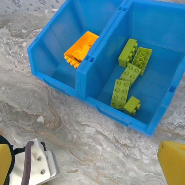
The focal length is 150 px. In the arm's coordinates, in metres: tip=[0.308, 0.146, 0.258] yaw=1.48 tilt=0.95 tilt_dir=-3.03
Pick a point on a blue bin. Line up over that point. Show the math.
Blue bin: pixel (55, 73)
Where the gripper would land: (116, 163)
Offset right in the picture ≈ -0.144 m
Offset up in the picture ≈ 0.236 m
Picture right, in the arm's axes = (cos(yaw), sin(yaw)) = (cos(1.48), sin(1.48)) = (0.091, 0.996)
Picture up, in the arm's axes = (-sin(yaw), cos(yaw)) = (-0.996, 0.091)
Move = offset right × picture right + offset up × picture up = -0.144 × (0.091, 0.996) + 0.236 × (-0.996, 0.091) = (-0.248, -0.122) m
Goal = tip + move = (0.308, 0.146) + (-0.248, -0.122) = (0.060, 0.024) m
Length of the move = √((-0.248)² + (-0.122)²) = 0.276 m
Lined up already (within 0.02 m)? 0.276 ≥ 0.02, so no
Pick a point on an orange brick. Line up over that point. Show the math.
Orange brick: pixel (81, 49)
Where the gripper would land: (116, 163)
Offset right in the picture ≈ -0.061 m
Offset up in the picture ≈ 0.290 m
Picture right, in the arm's axes = (cos(yaw), sin(yaw)) = (cos(1.48), sin(1.48)) = (0.091, 0.996)
Picture up, in the arm's axes = (-sin(yaw), cos(yaw)) = (-0.996, 0.091)
Move = offset right × picture right + offset up × picture up = -0.061 × (0.091, 0.996) + 0.290 × (-0.996, 0.091) = (-0.294, -0.034) m
Goal = tip + move = (0.308, 0.146) + (-0.294, -0.034) = (0.014, 0.112) m
Length of the move = √((-0.294)² + (-0.034)²) = 0.296 m
Lined up already (within 0.02 m)? 0.296 ≥ 0.02, so no
